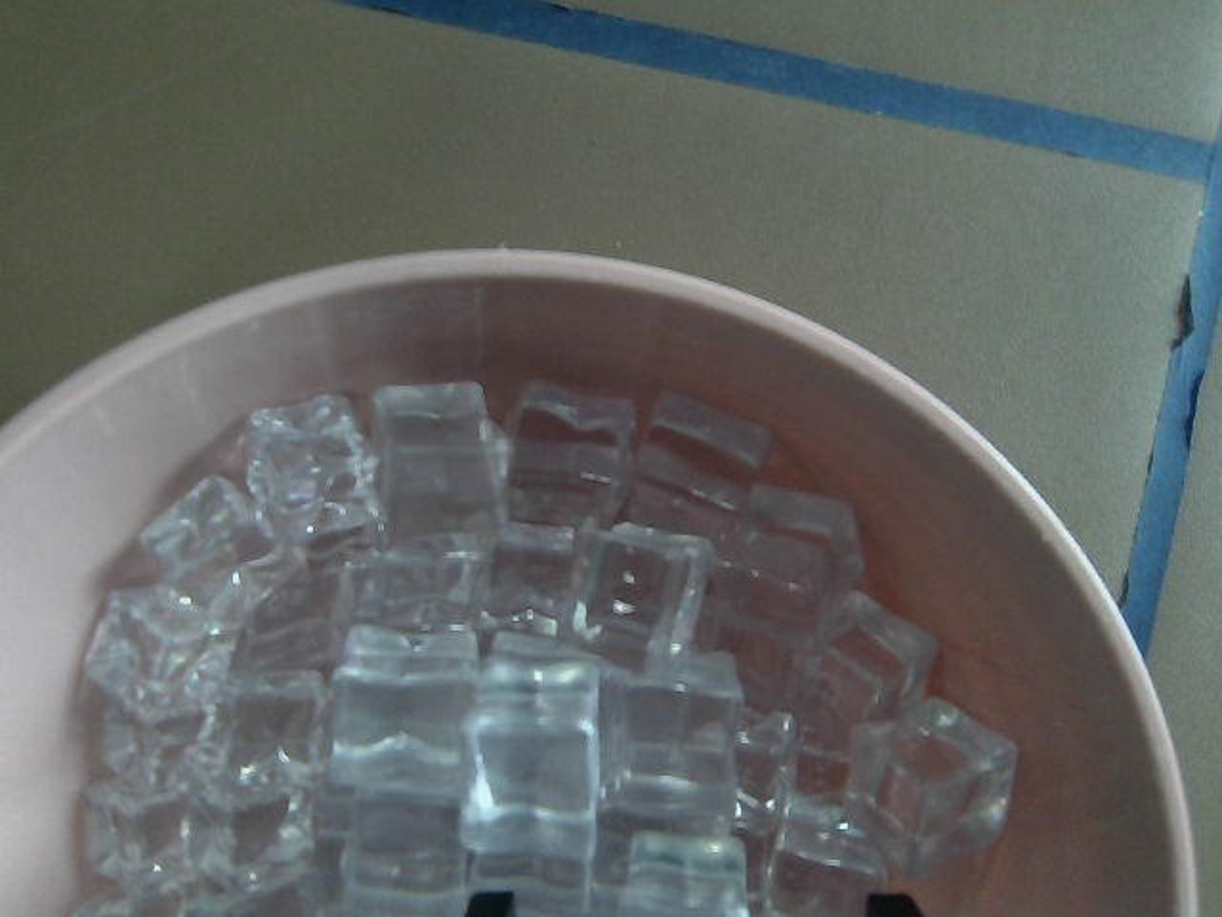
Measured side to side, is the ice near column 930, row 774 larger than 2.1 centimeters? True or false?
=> true
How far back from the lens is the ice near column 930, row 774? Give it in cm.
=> about 16.3 centimeters
